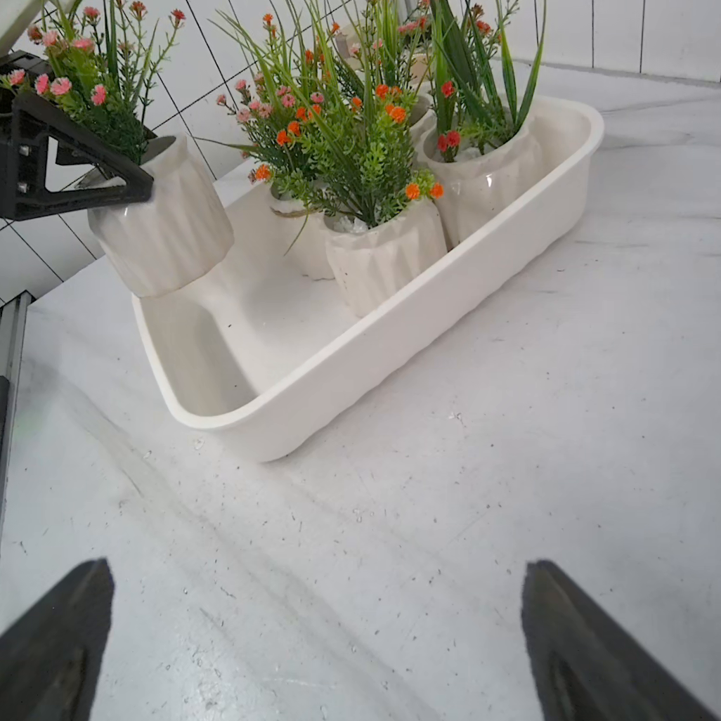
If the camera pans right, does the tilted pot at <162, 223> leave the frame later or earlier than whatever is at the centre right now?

earlier

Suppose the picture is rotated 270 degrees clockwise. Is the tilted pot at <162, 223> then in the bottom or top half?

bottom

